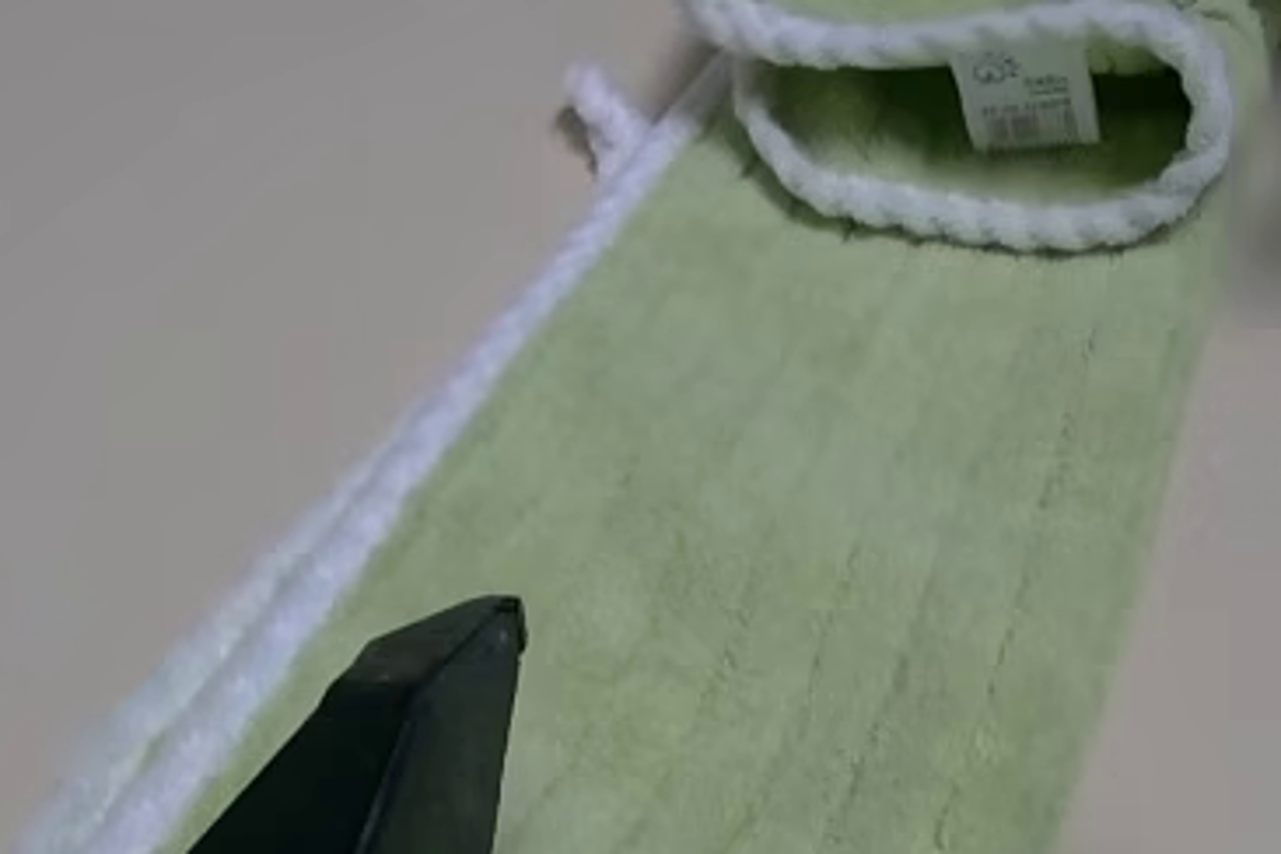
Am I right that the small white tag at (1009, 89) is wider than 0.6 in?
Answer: yes
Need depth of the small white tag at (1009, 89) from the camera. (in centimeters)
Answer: 27.9 cm
